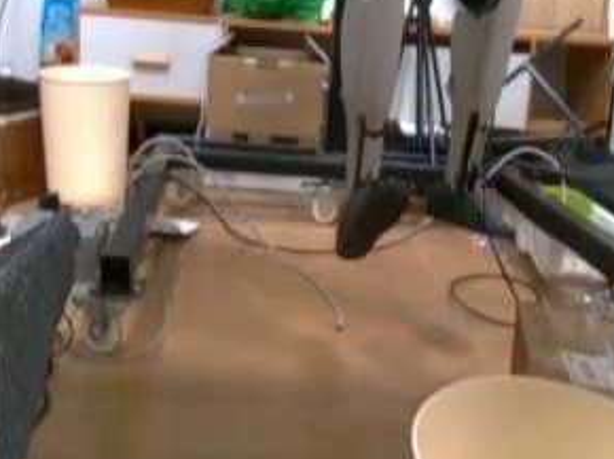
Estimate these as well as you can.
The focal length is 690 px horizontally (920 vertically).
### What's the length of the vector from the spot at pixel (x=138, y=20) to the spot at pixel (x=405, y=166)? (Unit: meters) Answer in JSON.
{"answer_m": 0.92}

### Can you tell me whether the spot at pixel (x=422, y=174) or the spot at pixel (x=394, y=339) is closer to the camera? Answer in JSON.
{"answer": "spot at pixel (x=394, y=339)"}

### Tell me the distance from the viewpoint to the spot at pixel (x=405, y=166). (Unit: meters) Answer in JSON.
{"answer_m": 1.89}

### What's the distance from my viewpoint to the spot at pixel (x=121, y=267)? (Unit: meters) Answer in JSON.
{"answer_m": 1.11}

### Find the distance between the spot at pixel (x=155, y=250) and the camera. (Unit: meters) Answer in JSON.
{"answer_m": 1.61}

